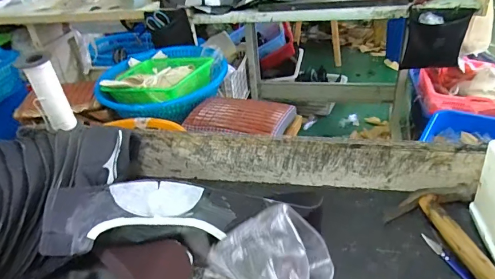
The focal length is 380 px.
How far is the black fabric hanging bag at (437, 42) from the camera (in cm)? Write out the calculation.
Opposite edges: (399, 68), (474, 10)
True span ≈ 36.3 cm
Apparent span = √((474 − 399)² + (68 − 10)²) = 95 px
Depth = focal length × true span / apparent span = 380 × 36.3 / 95 = 145.2 cm
